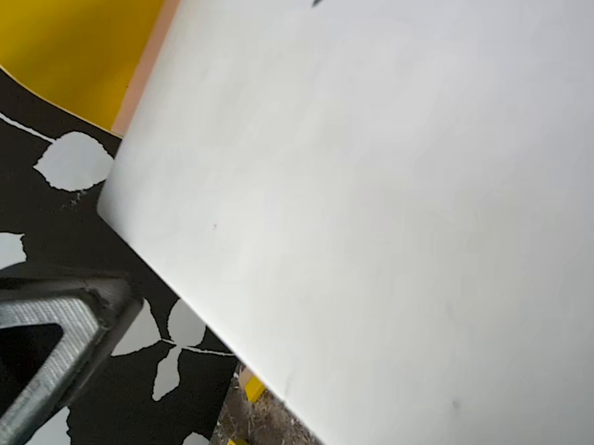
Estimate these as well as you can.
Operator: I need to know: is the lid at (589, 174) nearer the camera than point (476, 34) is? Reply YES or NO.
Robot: YES
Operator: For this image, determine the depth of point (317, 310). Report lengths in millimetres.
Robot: 91 mm or so.
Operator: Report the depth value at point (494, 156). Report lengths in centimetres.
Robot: The depth is 7.1 cm.
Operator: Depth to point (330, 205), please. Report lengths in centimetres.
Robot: Roughly 9.8 cm.
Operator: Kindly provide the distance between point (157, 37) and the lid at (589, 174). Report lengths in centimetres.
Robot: It's about 30.3 cm.
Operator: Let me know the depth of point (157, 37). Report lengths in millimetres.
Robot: I'd say 309 mm.
